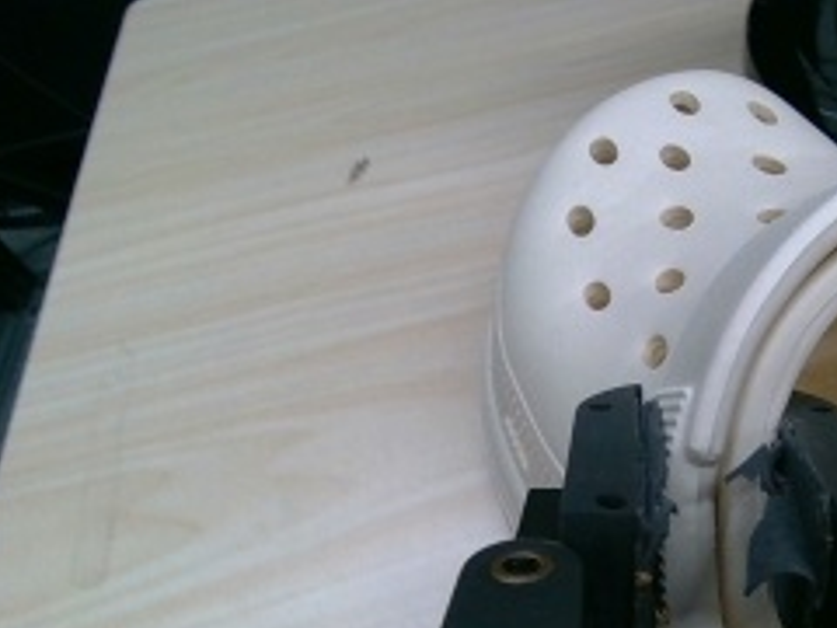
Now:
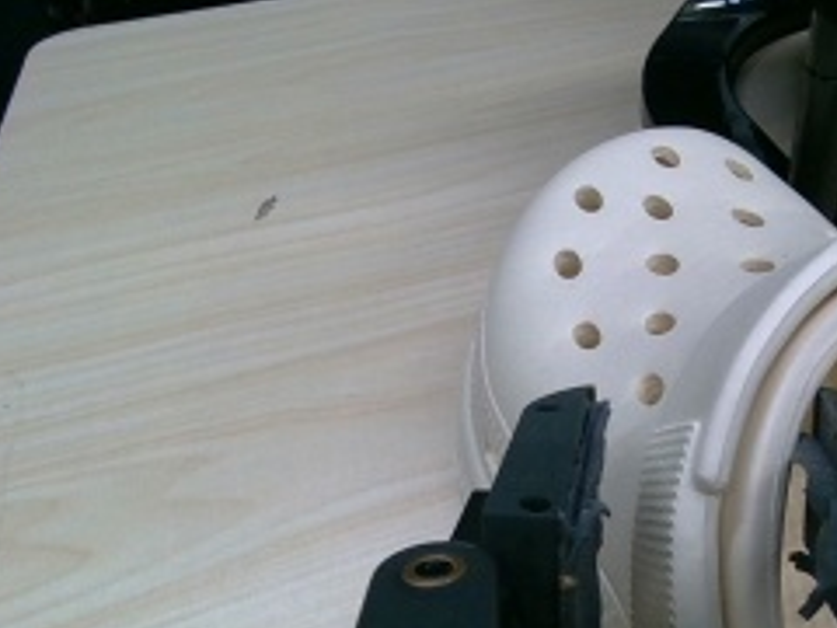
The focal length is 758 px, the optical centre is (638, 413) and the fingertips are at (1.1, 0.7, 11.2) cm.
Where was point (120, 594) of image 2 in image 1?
[228, 569]
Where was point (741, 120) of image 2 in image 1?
out of view
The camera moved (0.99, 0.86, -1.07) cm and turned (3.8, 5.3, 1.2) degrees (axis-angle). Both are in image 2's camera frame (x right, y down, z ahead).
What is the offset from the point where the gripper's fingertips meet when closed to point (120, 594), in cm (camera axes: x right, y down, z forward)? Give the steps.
In image 1: (228, 569)
Lens distortion: small
Corrected for the turn = (228, 569) rotated by (-3.8, -5.3, -1.2) degrees = (128, 643)
Disparity in y = 643 - 594 = 49 px
Pixels from centre = 643 - 413 = 230 px
Depth = (focal length * move down - pixels from centre * move ahead) / disparity = (758 * 0.86 - 230 * (-1.07)) / 49 = (651.88 - (-246.1)) / 49 = 897.98 / 49 = 18.3 cm
Right of the camera ≈ -12.7 cm
Down from the camera ≈ 4.4 cm
From the fingertips = (right, down, depth) - fingertips = (-12.7, 4.4, 18.3) - (1.1, 0.7, 11.2) = (-13.8, 3.7, 7.1) cm
Would the fingertips close on that exact spot? no
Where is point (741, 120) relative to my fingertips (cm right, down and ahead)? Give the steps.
In image 1: out of view, so can't triangulate
Depth ≈ 30.6 cm
Right of the camera = (x - centre x) * depth / focal length = (741 - 638) * 30.6 / 758 = 4.2 cm
Down from the camera = (y - centre y) * depth / focal length = (120 - 413) * 30.6 / 758 = -11.8 cm
From the fingertips = (right, down, depth) - fingertips = (4.2, -11.8, 30.6) - (1.1, 0.7, 11.2) = (3.1, -12.5, 19.4) cm
Would the fingertips close on that exact spot? no
